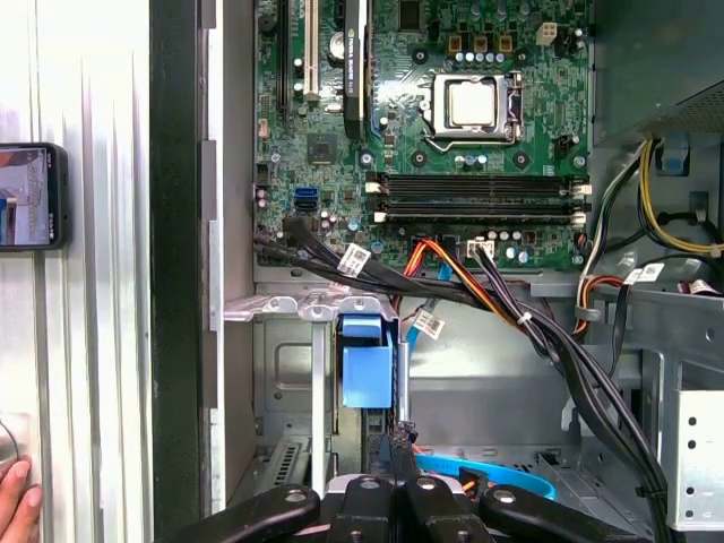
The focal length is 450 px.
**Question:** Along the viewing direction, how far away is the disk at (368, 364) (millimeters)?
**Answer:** 193mm

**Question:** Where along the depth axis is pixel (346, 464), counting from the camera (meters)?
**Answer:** 0.198m

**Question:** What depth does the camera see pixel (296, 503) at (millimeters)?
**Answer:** 103mm

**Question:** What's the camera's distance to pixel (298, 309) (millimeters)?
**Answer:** 193mm

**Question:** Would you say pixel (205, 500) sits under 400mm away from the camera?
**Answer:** Yep

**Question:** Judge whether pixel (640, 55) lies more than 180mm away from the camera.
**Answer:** Yep

